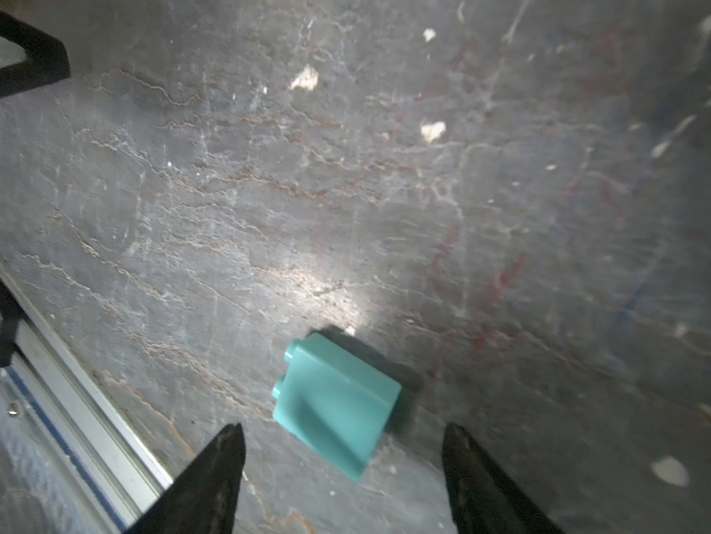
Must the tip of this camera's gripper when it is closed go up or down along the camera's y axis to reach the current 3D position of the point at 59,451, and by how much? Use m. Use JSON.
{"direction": "down", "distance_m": 0.069}

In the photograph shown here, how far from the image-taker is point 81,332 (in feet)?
0.592

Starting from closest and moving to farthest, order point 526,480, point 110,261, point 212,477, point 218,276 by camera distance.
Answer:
point 212,477 < point 526,480 < point 218,276 < point 110,261

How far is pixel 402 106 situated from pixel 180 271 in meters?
0.123

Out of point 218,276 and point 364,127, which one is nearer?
point 364,127

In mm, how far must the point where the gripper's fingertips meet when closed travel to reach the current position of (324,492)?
50

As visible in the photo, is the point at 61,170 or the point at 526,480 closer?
the point at 526,480

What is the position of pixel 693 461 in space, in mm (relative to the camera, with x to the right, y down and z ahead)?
(90, 48, 83)

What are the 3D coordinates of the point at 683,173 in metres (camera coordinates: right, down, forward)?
(0.083, -0.022, 0.078)

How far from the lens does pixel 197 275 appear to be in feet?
0.462

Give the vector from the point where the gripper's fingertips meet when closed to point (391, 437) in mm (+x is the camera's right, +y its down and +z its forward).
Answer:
(16, 9, 17)

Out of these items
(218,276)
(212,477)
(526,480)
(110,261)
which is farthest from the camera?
(110,261)

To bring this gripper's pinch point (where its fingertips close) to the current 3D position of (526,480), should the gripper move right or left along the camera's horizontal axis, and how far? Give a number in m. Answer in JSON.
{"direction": "right", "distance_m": 0.057}

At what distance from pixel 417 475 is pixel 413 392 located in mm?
29

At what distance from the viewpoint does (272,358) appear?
0.129 meters

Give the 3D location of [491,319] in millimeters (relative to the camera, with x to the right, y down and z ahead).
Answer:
(43, 16, 97)

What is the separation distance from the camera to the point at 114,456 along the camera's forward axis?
17.9cm

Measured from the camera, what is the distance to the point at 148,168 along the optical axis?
0.146 meters

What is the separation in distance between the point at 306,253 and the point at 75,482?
0.776 ft

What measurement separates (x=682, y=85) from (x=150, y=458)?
0.260 meters

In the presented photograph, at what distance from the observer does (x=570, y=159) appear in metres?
0.086

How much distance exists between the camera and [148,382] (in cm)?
16.1

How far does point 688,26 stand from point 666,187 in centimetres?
3.5

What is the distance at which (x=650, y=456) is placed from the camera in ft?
0.281

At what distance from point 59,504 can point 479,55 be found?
0.355 metres

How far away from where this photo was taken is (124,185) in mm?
154

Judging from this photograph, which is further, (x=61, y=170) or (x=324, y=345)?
(x=61, y=170)
